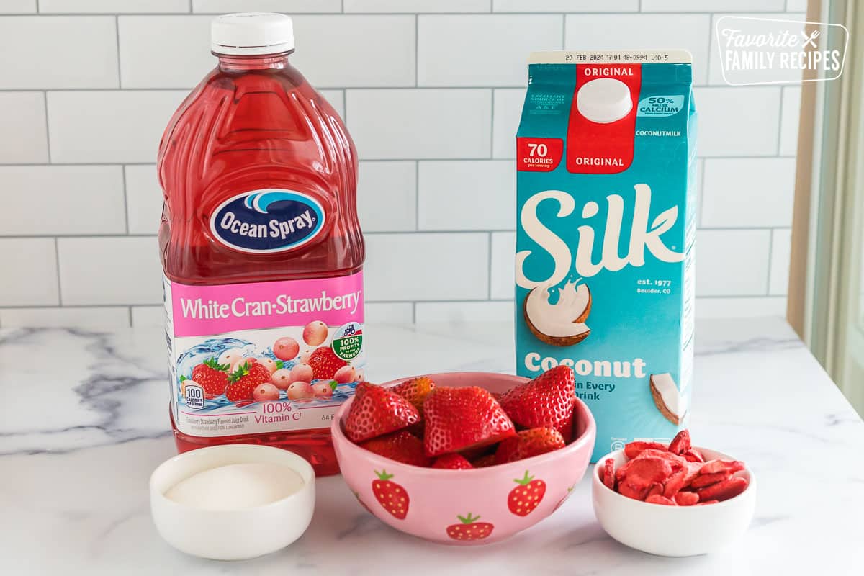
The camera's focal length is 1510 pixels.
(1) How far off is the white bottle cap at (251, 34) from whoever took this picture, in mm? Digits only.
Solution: 857
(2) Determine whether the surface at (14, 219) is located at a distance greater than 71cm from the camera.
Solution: Yes.
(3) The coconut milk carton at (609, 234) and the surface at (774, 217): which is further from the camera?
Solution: surface at (774, 217)
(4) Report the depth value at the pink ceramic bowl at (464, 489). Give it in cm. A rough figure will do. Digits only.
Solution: 79
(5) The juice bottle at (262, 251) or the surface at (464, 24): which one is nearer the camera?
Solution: juice bottle at (262, 251)
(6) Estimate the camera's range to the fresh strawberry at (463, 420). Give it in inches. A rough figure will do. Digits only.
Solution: 32
